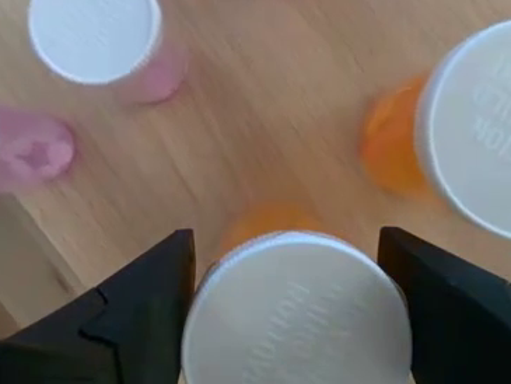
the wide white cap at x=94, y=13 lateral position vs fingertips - 4.2 centimeters left.
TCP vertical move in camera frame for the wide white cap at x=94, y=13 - Up.
